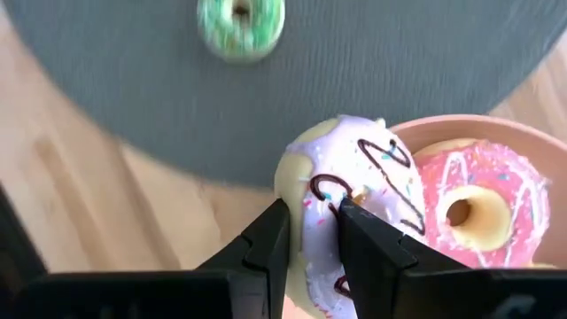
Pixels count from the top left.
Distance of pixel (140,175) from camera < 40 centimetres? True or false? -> True.
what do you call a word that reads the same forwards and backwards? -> it's called a palindrome.
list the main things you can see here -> three donuts, pink bowl, grey mat, black gripper, wooden surface
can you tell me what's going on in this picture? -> a black gripper is at a lilac donut with dark drizzle, right by a pink bowl that has a pink donut in it. a green donut sits on a dark grey mat further up. everything is on a light wooden surface and the photo is a bit blurry.
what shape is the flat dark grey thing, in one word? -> round
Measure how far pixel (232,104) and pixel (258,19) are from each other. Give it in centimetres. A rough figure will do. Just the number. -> 5
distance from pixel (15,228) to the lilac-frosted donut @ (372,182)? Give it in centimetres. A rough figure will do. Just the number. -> 26
